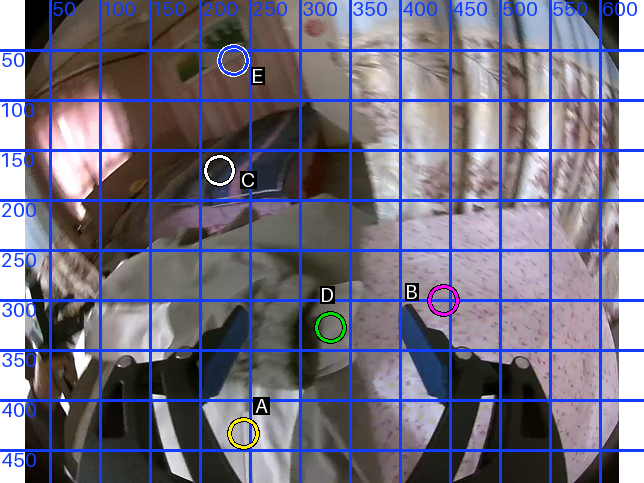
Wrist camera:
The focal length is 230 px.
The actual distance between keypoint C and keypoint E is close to 2071 millimetres.
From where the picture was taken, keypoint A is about 141 millimetres away.
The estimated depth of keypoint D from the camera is 172 millimetres.
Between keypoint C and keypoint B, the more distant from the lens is keypoint C.
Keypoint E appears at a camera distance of 2071 millimetres.
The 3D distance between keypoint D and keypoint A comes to 131 millimetres.
